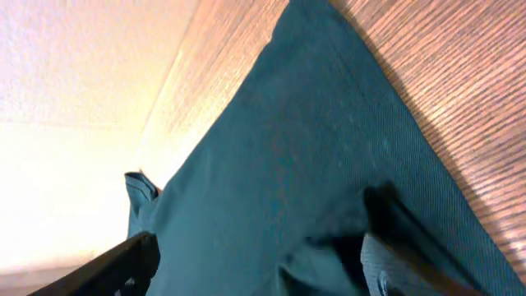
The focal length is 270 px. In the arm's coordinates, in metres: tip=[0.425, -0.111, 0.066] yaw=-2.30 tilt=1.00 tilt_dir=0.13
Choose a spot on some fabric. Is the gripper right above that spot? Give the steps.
Fabric: at (313, 139)
Where the gripper would land: (368, 227)
Offset right in the picture ≈ -0.037 m
Offset up in the picture ≈ 0.053 m
Picture right, in the arm's axes = (cos(yaw), sin(yaw)) = (cos(-2.30), sin(-2.30)) = (-0.666, -0.746)
Picture up, in the arm's axes = (-sin(yaw), cos(yaw)) = (0.746, -0.666)
Move = offset right * picture right + offset up * picture up = -0.037 * (-0.666, -0.746) + 0.053 * (0.746, -0.666) = (0.064, -0.008) m
Target = tip + move = (0.425, -0.111) + (0.064, -0.008) = (0.489, -0.119) m
Distance to move = sqrt(0.064^2 + (-0.008)^2) = 0.064 m
Lined up (within 0.02 m)? 0.064 >= 0.02, so no
